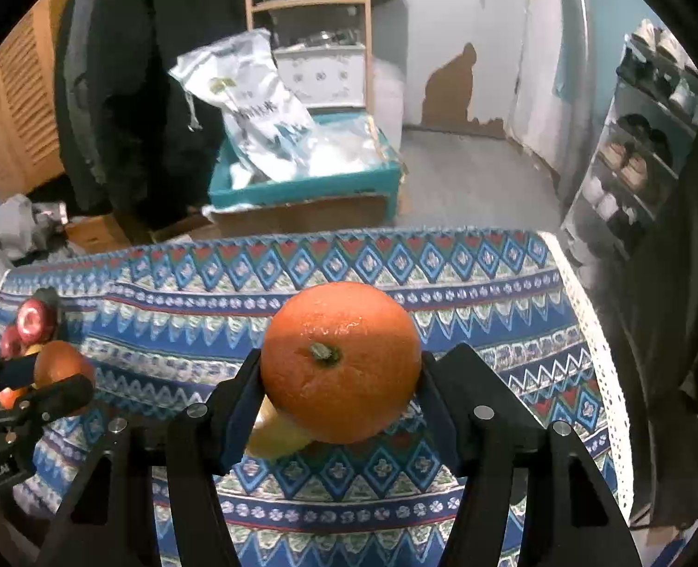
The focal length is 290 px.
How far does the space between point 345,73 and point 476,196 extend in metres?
0.74

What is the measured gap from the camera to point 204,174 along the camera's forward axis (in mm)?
599

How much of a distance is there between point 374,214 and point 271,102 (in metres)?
0.33

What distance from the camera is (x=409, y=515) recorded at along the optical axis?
168 millimetres

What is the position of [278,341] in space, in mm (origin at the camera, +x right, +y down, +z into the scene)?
(-24, 20, 95)

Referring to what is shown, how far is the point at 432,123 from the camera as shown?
142.4cm

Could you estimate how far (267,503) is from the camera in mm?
174

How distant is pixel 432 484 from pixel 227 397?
7.84 inches

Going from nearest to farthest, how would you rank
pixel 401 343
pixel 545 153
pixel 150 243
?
pixel 401 343, pixel 150 243, pixel 545 153

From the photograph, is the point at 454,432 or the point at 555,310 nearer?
the point at 454,432

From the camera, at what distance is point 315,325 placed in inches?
3.65

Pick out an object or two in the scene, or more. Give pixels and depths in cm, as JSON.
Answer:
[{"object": "pear", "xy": [274, 436], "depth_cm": 16.6}]

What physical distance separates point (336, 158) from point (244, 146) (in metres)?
0.18

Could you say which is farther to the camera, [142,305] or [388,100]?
[388,100]

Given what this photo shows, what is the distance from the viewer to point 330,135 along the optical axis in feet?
1.56

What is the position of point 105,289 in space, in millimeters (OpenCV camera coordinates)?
(-341, 8, 295)

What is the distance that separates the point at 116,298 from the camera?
0.852ft

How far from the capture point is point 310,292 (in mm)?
105
